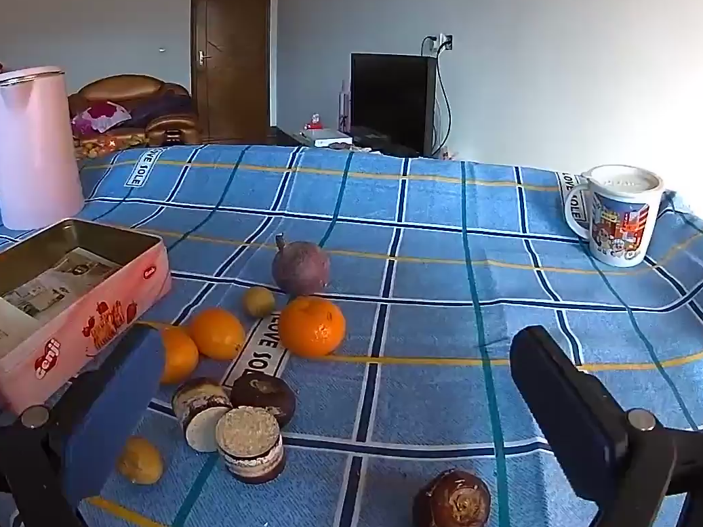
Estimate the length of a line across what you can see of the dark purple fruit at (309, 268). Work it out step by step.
True span ≈ 4.8 cm
Edges: (272, 263), (330, 271)
Span in the image = √((330 − 272)² + (271 − 263)²) = 59 px
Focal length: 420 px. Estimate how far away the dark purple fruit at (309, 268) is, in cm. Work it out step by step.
Depth = focal length × true span / span in the image = 420 × 4.8 / 59 = 34.2 cm
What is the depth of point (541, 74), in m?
1.283
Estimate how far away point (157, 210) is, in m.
0.521
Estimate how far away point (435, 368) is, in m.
0.264
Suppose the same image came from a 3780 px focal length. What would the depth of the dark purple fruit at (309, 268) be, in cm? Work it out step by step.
Depth = focal length × true span / span in the image = 3780 × 4.8 / 59 = 307.5 cm
